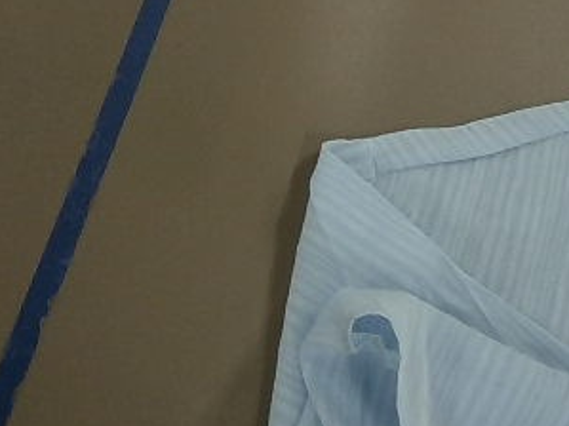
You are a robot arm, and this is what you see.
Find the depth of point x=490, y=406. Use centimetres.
33.2 centimetres.
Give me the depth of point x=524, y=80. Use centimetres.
36.5 centimetres.
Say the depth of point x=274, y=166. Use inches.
13.6 inches.
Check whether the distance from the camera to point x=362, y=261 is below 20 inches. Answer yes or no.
Yes.
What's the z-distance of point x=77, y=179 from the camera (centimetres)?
33.4 centimetres.
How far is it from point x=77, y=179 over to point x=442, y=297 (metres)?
0.145 metres.
